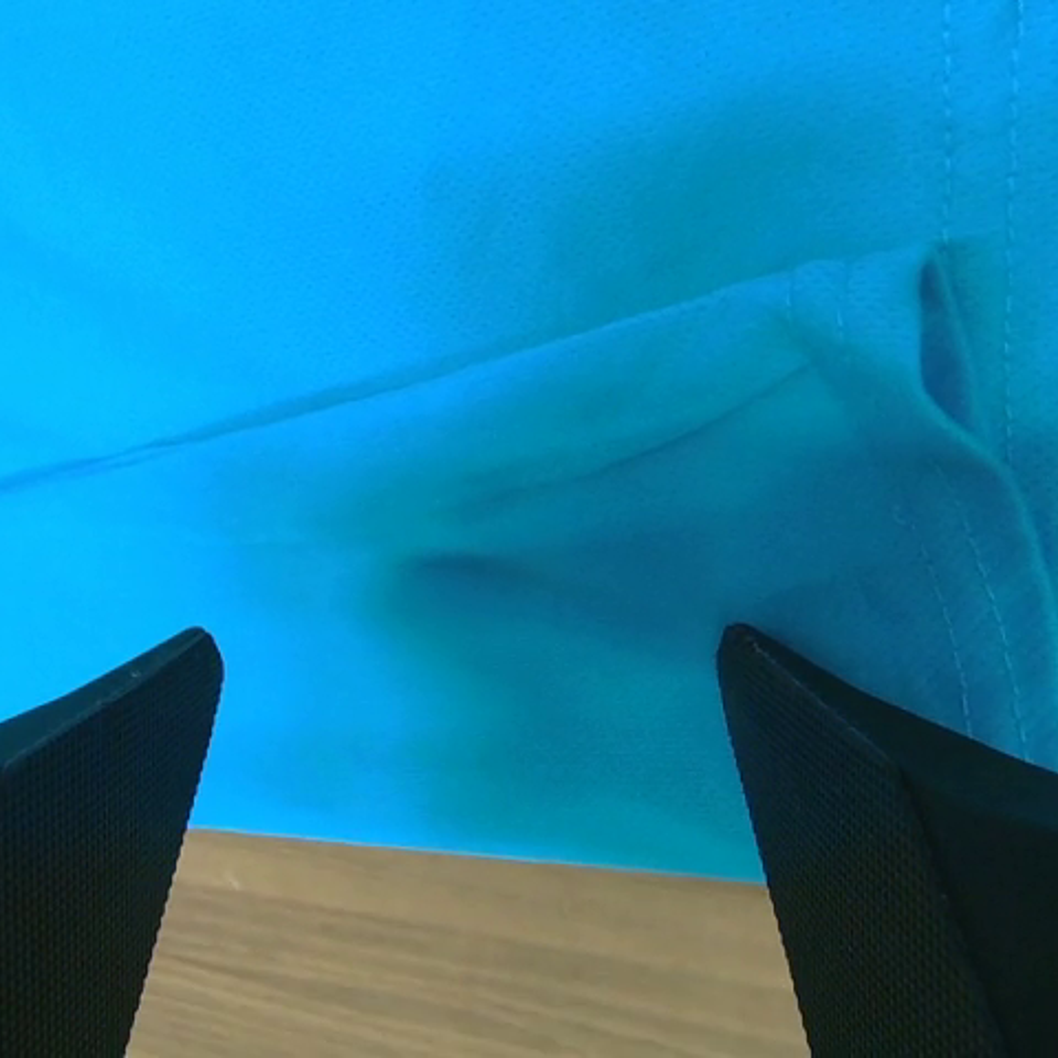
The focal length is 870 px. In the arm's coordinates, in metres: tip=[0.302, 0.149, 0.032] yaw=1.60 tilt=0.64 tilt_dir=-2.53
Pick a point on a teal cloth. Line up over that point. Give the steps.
Teal cloth: at (461, 353)
Where the gripper would land: (506, 604)
Gap right in the picture: about -0.007 m
Gap up in the picture: about 0.047 m
Picture right, in the arm's axes = (cos(yaw), sin(yaw)) = (cos(1.60), sin(1.60)) = (-0.029, 1.000)
Picture up, in the arm's axes = (-sin(yaw), cos(yaw)) = (-1.000, -0.029)
Move = gap right * picture right + gap up * picture up = -0.007 * (-0.029, 1.000) + 0.047 * (-1.000, -0.029) = (-0.047, -0.008) m
New position = tip + move = (0.302, 0.149) + (-0.047, -0.008) = (0.255, 0.141) m
Length of the move = sqrt((-0.047)^2 + (-0.008)^2) = 0.048 m
Lined up to begin with (within 0.02 m)? 0.048 >= 0.02, so no
